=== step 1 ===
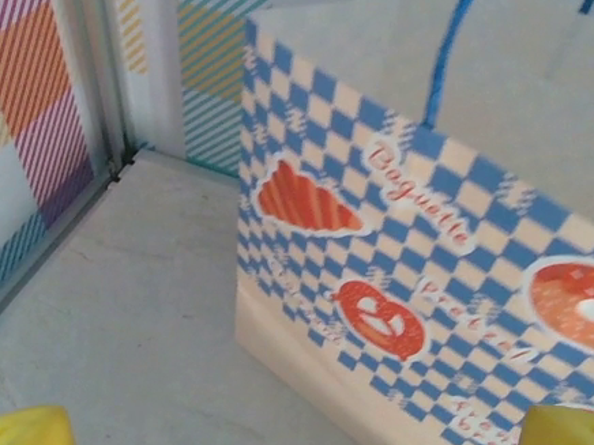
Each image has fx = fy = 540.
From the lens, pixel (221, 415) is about 39.1 cm away.
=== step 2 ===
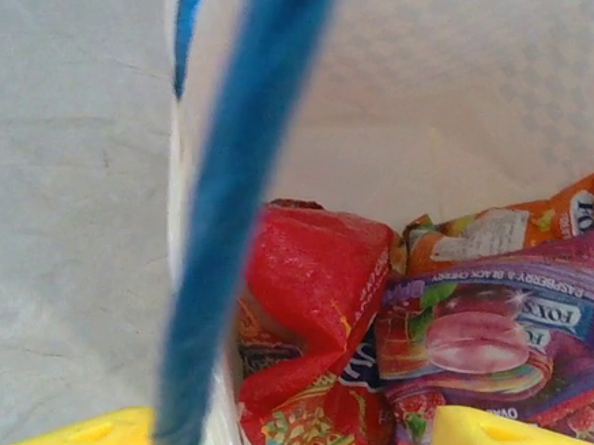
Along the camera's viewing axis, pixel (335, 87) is 34.2 cm out.
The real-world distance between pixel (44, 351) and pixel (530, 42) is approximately 35.1 cm.
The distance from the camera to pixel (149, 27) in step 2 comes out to 41.9 cm.
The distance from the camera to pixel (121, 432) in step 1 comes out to 37.5 cm.
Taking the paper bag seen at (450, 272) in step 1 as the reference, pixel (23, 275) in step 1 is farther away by 26.3 cm.
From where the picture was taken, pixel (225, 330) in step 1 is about 43.9 cm away.
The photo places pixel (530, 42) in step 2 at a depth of 28.5 cm.
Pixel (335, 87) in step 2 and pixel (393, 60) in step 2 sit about 5.2 cm from each other.
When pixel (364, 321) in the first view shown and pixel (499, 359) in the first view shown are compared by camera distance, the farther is pixel (364, 321) in the first view shown.
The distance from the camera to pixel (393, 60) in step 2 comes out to 30.0 cm.
